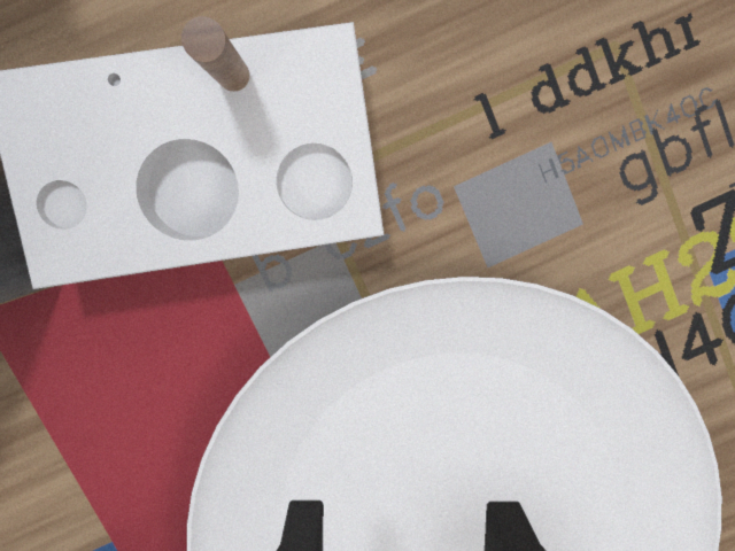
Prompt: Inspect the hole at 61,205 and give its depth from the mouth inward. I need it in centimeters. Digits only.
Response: 0.4

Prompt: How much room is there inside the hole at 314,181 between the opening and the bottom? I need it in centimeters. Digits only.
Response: 0.7

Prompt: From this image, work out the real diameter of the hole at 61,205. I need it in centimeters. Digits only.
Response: 1.6

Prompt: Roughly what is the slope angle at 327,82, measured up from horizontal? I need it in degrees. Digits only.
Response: 0

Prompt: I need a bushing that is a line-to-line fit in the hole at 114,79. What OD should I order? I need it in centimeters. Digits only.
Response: 0.4

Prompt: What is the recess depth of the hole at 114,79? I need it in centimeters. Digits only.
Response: 0.4

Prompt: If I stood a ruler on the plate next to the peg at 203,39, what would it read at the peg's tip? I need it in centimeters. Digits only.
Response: 4.7

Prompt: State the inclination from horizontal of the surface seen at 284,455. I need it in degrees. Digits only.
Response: 21

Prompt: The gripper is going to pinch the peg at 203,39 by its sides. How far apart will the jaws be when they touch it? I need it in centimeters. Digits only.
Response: 1.0

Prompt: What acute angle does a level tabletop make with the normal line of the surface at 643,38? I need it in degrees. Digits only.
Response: 90

